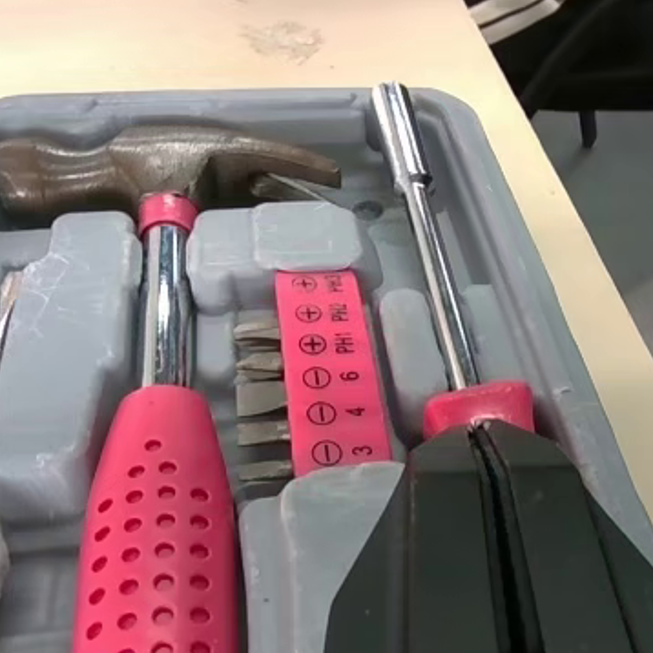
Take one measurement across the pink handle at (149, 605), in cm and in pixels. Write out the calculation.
Real size ≈ 2.1 cm
Edges: (77, 605), (236, 605)
Size in the image = 236 − 77 = 159 px
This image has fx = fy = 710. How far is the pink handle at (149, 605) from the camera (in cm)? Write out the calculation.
Distance from the camera = focal length × real size / size in the image = 710 × 2.1 / 159 = 9.4 cm
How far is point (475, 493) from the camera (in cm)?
7.5
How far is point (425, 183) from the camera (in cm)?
16.0
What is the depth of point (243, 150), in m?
0.16
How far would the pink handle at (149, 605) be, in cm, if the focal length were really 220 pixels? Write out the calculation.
Distance from the camera = focal length × real size / size in the image = 220 × 2.1 / 159 = 2.9 cm
